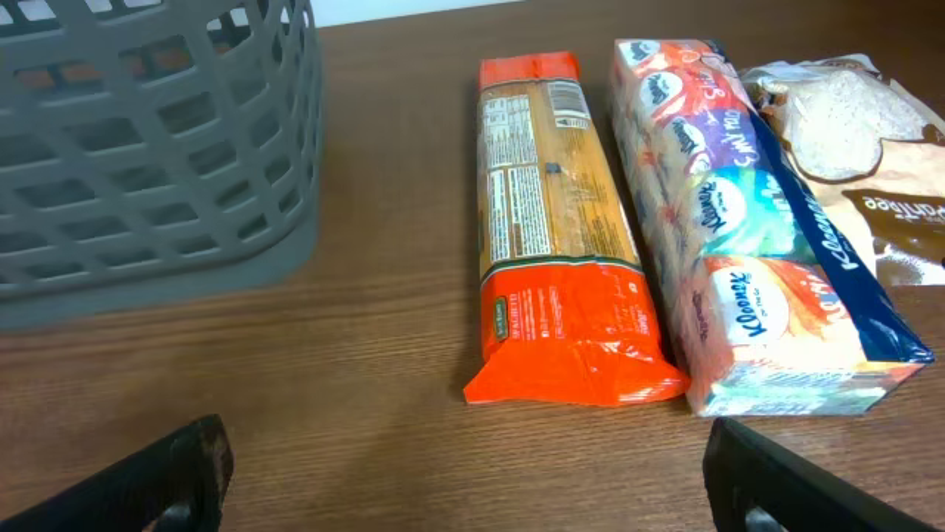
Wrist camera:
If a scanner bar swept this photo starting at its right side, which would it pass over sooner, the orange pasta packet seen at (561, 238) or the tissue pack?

The tissue pack.

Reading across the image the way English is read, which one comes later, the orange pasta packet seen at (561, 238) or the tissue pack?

The tissue pack.

